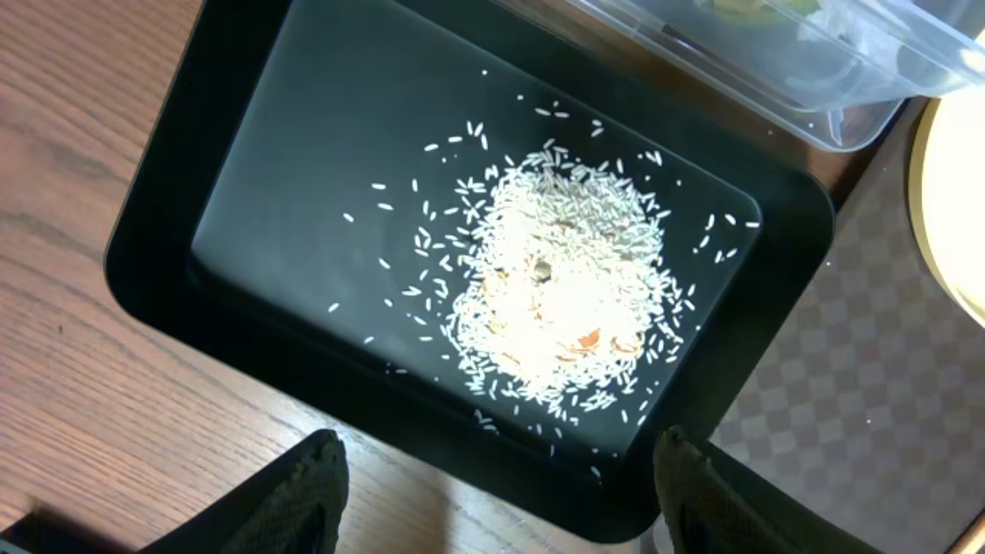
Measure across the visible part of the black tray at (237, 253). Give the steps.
Physical size ≈ 27.6 cm
Edge pixels: (173, 89), (747, 376)
Apparent size = √((747 - 173)² + (376 - 89)²) = 642 px
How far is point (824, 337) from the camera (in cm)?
25.1
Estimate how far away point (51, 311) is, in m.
0.261
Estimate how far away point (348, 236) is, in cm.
24.8
